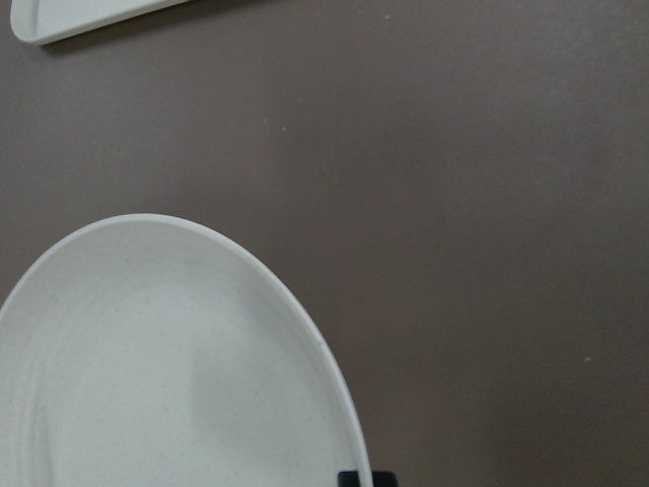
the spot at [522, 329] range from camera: 22.3 cm
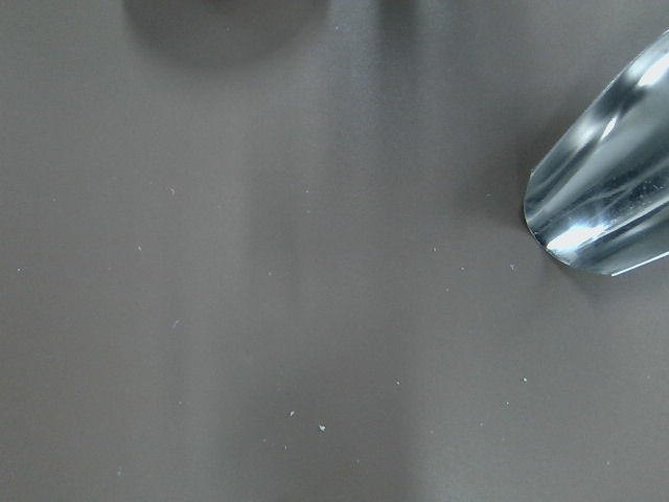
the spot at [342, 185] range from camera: 29.2 cm
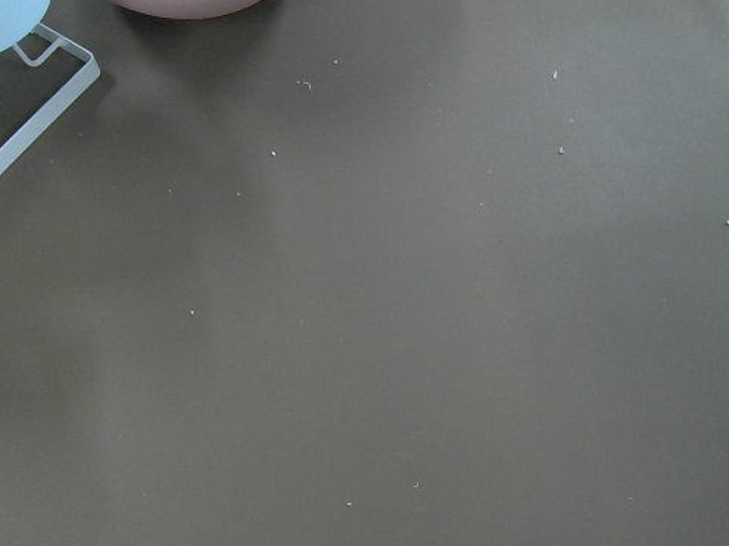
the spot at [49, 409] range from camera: 35.8 cm
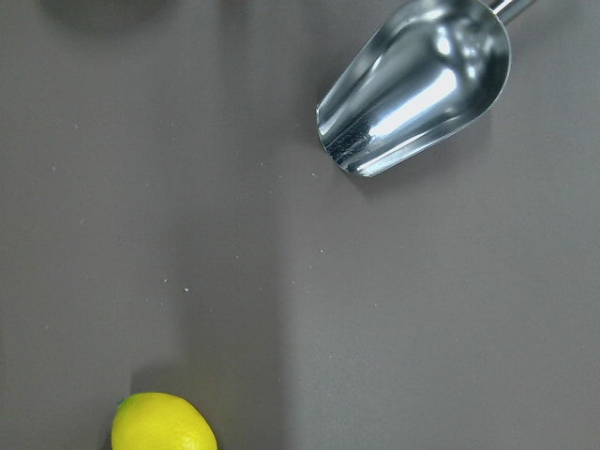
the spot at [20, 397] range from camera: 38.1 cm
